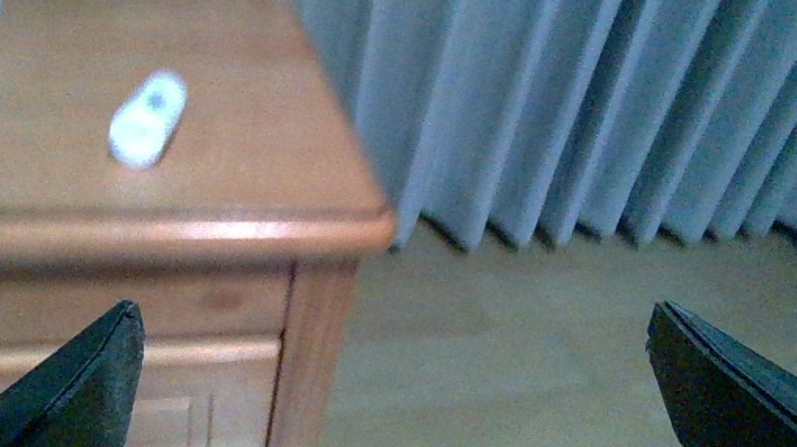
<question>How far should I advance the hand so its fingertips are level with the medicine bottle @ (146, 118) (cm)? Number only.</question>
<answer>23.0</answer>
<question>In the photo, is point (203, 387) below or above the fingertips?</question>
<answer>below</answer>
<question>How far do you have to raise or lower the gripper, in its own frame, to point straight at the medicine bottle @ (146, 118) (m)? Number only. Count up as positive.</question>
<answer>-0.065</answer>
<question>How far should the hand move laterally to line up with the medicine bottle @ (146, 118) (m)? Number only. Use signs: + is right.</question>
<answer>-0.113</answer>
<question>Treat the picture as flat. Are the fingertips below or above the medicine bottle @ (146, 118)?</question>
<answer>below</answer>
